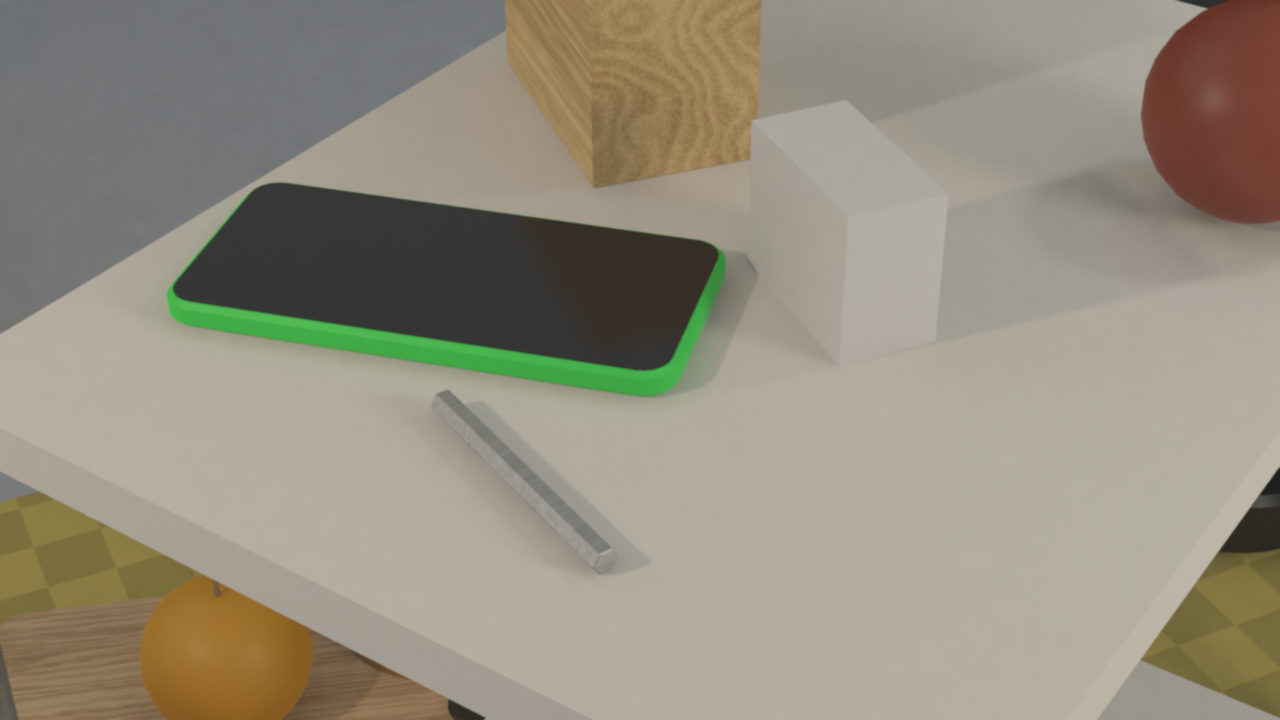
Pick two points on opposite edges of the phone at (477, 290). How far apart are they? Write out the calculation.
Physical size ≈ 14.8 cm
Edges: (198, 252), (704, 322)
Apparent size = sqrt((704 - 198)^2 + (322 - 252)^2) = 511 px
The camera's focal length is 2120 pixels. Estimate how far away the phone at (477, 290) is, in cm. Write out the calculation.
Depth = focal length * physical size / apparent size = 2120 * 14.8 / 511 = 61.4 cm
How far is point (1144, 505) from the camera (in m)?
0.52
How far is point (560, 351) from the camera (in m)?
0.56
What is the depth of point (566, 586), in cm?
49.9
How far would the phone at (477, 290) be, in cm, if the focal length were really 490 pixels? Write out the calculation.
Depth = focal length * physical size / apparent size = 490 * 14.8 / 511 = 14.2 cm
